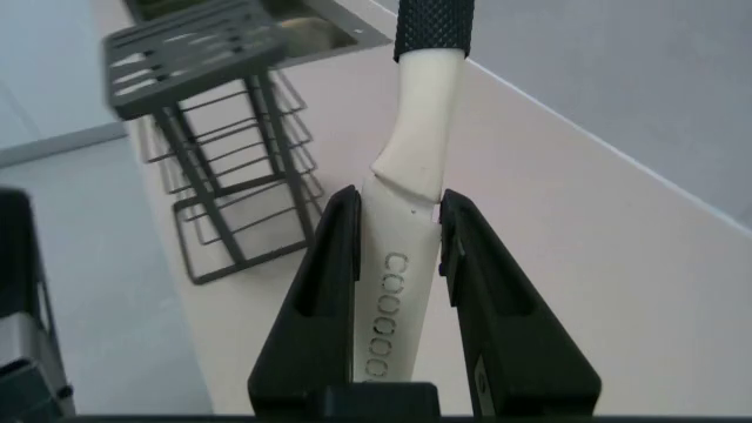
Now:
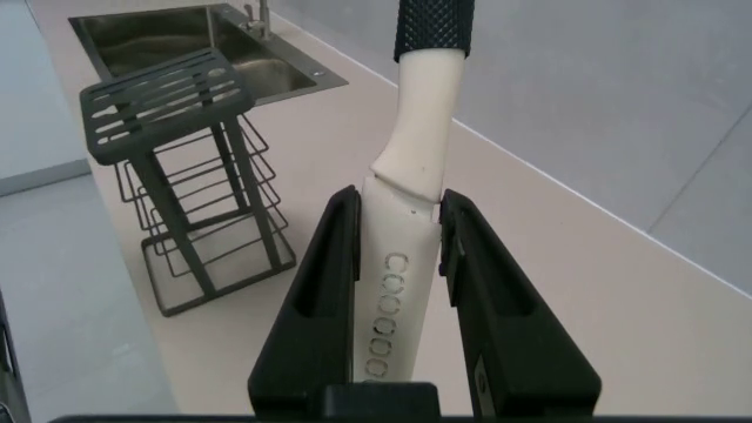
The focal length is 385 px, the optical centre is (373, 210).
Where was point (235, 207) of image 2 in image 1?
[269, 172]
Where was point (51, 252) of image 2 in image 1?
[98, 208]
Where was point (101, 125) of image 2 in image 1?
[121, 75]
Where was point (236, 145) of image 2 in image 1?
[269, 103]
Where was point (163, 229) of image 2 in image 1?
[192, 193]
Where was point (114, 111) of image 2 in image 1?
[136, 59]
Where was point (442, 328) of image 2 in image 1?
hidden
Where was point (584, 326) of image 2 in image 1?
[654, 324]
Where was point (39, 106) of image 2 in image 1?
[85, 65]
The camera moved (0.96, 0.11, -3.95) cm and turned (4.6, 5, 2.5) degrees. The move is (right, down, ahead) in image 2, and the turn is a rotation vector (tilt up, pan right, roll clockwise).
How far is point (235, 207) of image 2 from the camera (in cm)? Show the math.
In image 1: (269, 172)
Lens distortion: small
Without the rotation = (269, 172) rotated by (-4.6, -5, -2.5) degrees = (232, 208)
Shift in x = 232 − 235 = -3 px, too small to triangulate
Depth ≈ 50.8 cm
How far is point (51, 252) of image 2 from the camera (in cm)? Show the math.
In image 1: (98, 208)
Lens distortion: small
Without the rotation = (98, 208) rotated by (-4.6, -5, -2.5) degrees = (43, 254)
Shift in x = 43 − 51 = -8 px, too small to triangulate
Depth ≈ 140.1 cm
